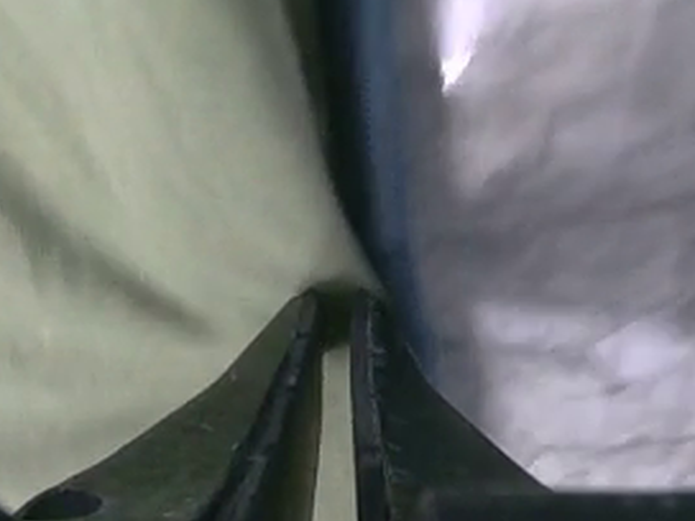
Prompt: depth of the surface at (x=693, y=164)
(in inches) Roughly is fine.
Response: Its depth is about 5 inches.

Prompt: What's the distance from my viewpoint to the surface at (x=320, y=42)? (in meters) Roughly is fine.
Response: 0.14 meters or so.

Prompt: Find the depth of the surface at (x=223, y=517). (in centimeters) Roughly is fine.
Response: It's about 8 centimeters away.

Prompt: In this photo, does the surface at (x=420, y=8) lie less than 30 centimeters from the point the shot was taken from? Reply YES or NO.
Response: YES

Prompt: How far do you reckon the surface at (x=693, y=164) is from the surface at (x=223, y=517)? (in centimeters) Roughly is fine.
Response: My estimate is 8 centimeters.

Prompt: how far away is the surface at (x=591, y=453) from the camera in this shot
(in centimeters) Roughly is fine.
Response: Roughly 16 centimeters from the viewpoint.

